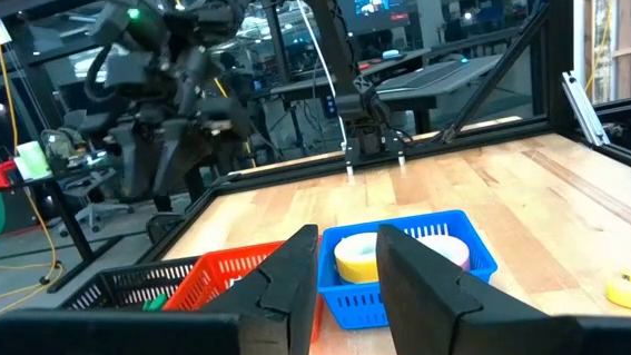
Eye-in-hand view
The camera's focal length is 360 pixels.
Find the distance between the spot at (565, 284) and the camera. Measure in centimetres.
Maybe 33.1 centimetres.
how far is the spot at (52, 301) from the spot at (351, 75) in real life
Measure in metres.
I'd say 2.626 metres.
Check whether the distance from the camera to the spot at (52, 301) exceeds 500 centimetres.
nope
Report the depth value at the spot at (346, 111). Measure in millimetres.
The depth is 709 millimetres.
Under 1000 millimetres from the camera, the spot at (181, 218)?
yep
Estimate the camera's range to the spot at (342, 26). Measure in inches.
26.1 inches from the camera.
